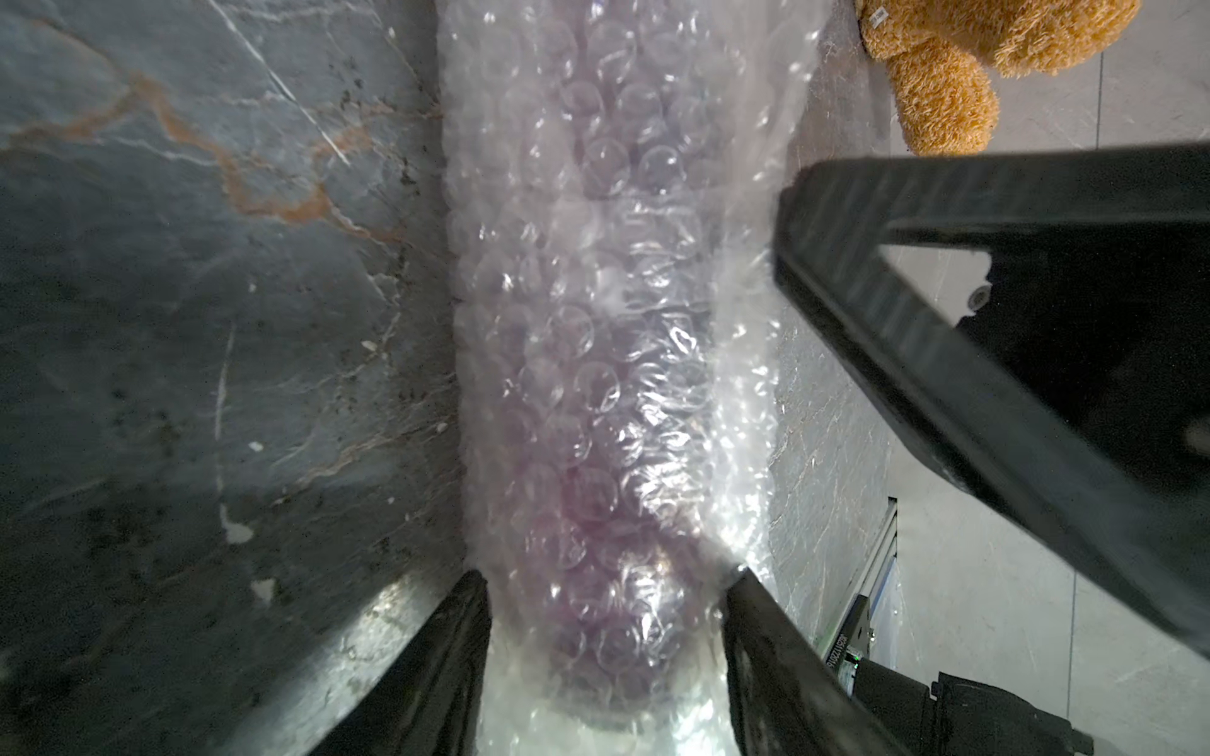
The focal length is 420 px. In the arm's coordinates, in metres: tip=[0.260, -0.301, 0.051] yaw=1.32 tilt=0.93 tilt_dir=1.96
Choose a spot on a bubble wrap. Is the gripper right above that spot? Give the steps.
Bubble wrap: at (624, 111)
Where the gripper would land: (603, 602)
Error right in the picture ≈ -0.016 m, ignoring height (the point only appears right of the landing spot because of the viewpoint)
Error up in the picture ≈ 0.090 m
Picture right, in the arm's axes = (cos(yaw), sin(yaw)) = (cos(1.32), sin(1.32)) = (0.248, 0.969)
Picture up, in the arm's axes = (-sin(yaw), cos(yaw)) = (-0.969, 0.248)
Move = error right · picture right + error up · picture up = -0.016 · (0.248, 0.969) + 0.090 · (-0.969, 0.248) = (-0.091, 0.007) m
Target = tip + move = (0.260, -0.301) + (-0.091, 0.007) = (0.169, -0.294) m
Distance to move = √((-0.091)² + 0.007²) = 0.091 m
Lined up (within 0.02 m)? 0.091 ≥ 0.02, so no
